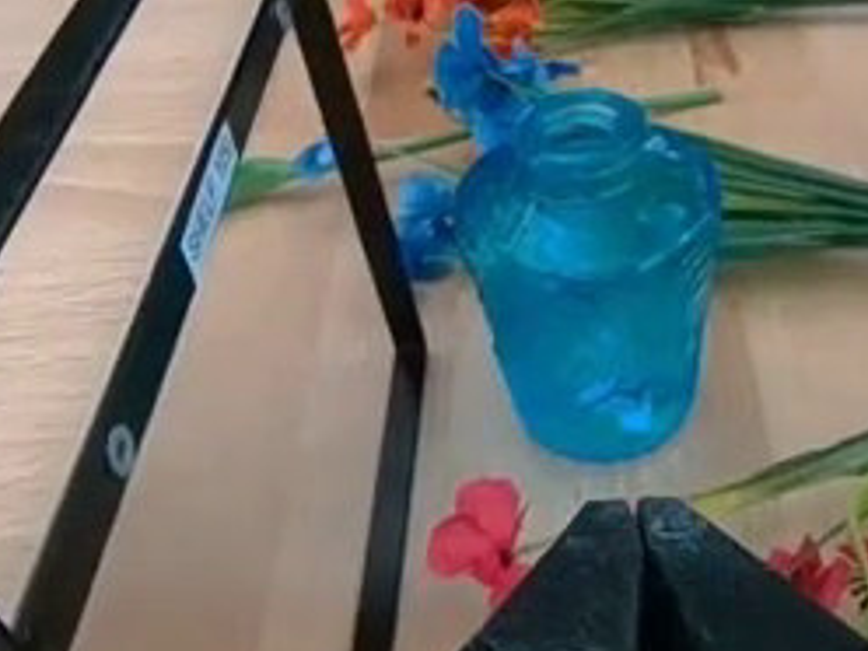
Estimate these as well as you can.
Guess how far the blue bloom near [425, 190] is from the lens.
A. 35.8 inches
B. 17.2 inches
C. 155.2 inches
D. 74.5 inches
B. 17.2 inches
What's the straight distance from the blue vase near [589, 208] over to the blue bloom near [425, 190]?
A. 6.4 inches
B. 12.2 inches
A. 6.4 inches
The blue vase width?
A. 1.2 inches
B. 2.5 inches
B. 2.5 inches
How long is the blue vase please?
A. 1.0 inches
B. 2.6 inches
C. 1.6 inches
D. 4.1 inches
D. 4.1 inches
